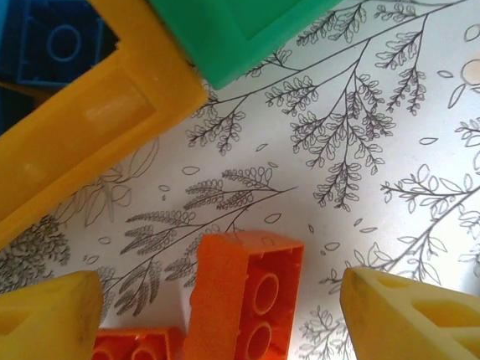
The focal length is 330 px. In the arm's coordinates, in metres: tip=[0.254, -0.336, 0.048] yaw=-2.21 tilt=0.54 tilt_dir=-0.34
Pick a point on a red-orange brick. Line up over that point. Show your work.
Red-orange brick: at (250, 290)
Spot straight below the gripper: (222, 281)
Offset right in the image ≈ 0.007 m
Offset up in the image ≈ -0.004 m
Image right, in the arm's axes = (cos(yaw), sin(yaw)) = (cos(-2.21), sin(-2.21)) = (-0.597, -0.803)
Image up, in the arm's axes = (-sin(yaw), cos(yaw)) = (0.803, -0.597)
Move = offset right × image right + offset up × image up = 0.007 × (-0.597, -0.803) + (-0.004) × (0.803, -0.597) = (-0.007, -0.003) m
New position = tip + move = (0.254, -0.336) + (-0.007, -0.003) = (0.247, -0.339) m
Distance to move = √((-0.007)² + (-0.003)²) = 0.008 m
Already lined up (within 0.02 m)? 0.008 < 0.02, so yes
